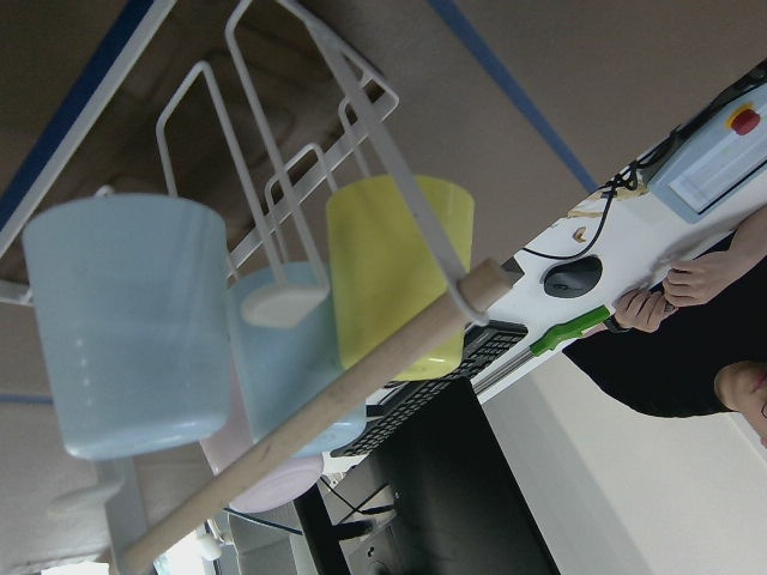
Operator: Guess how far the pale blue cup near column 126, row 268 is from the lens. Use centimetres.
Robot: roughly 19.1 centimetres
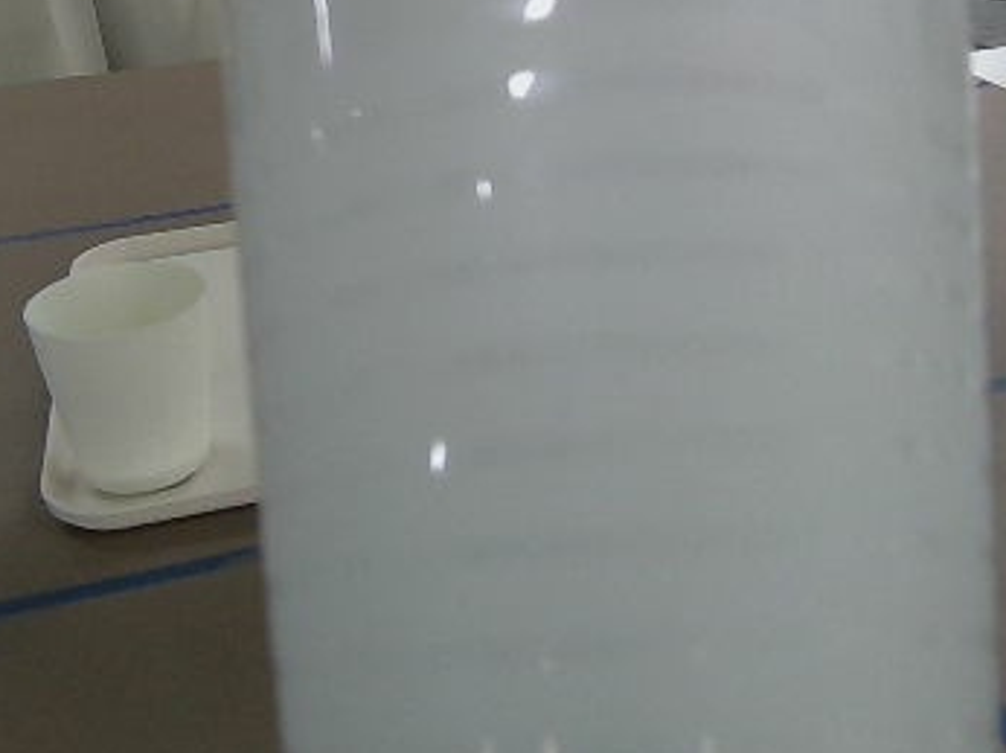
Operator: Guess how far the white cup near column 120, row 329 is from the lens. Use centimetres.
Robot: roughly 59.8 centimetres
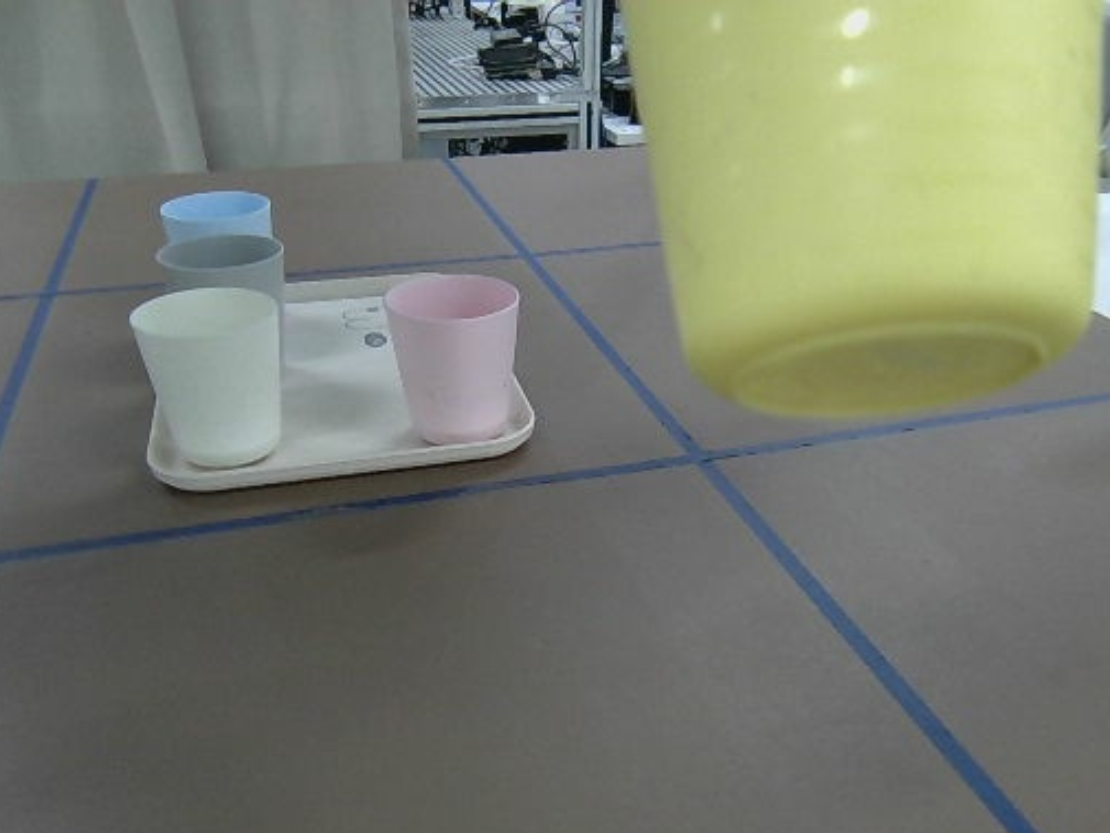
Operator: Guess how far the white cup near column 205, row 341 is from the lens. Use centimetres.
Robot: roughly 52.1 centimetres
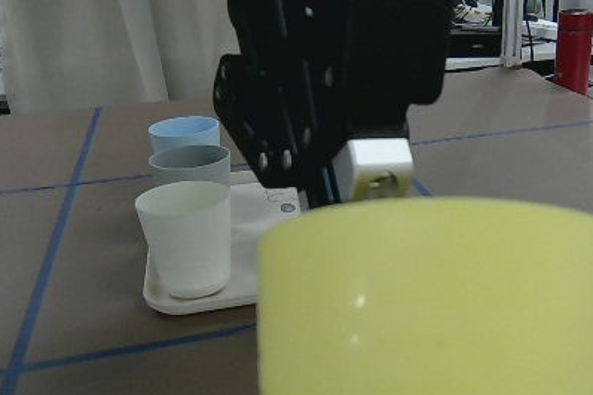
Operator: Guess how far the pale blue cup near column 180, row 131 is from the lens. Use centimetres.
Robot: roughly 76.2 centimetres
